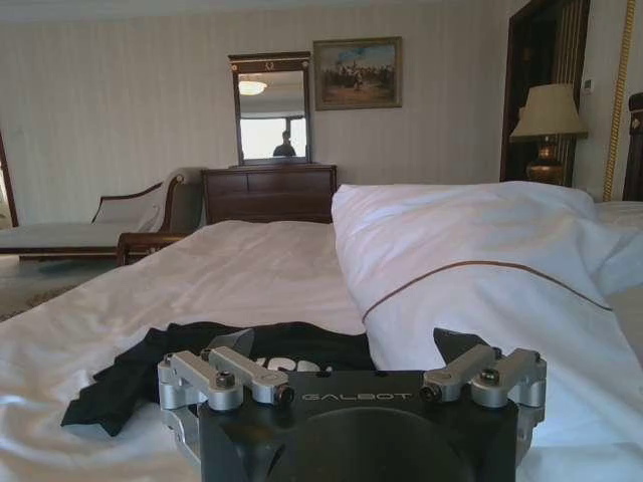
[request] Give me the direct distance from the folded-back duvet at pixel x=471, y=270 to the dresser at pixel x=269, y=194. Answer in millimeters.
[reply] 3067 mm
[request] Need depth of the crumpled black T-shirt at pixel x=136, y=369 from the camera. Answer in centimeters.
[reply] 52.1 cm
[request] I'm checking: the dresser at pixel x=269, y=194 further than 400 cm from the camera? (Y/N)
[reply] N
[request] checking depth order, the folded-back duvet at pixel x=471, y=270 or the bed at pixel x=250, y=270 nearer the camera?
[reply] the folded-back duvet
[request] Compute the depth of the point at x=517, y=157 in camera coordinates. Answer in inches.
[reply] 135.9 in
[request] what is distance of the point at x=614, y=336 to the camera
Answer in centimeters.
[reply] 32.2 cm
